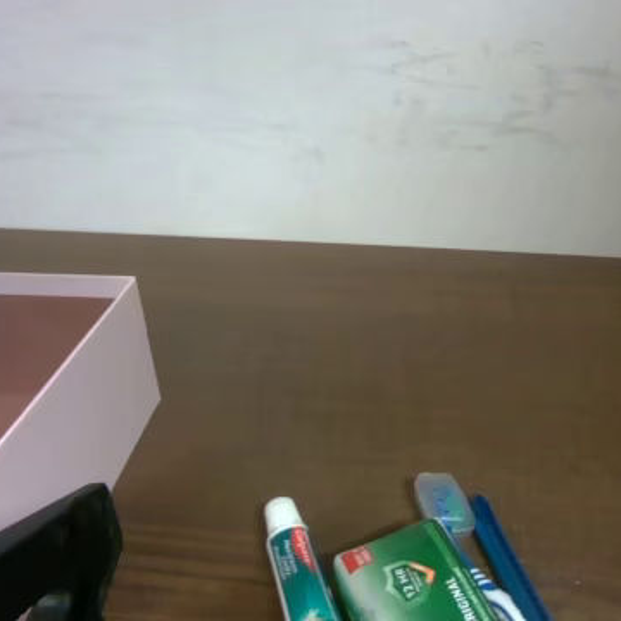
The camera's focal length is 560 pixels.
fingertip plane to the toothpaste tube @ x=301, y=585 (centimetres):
10.0
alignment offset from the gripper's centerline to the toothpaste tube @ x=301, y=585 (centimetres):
left: 3.8, then down: 14.1
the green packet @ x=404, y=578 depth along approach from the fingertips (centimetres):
9.8
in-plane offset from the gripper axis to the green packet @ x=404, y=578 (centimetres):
right: 0.7, then down: 13.4
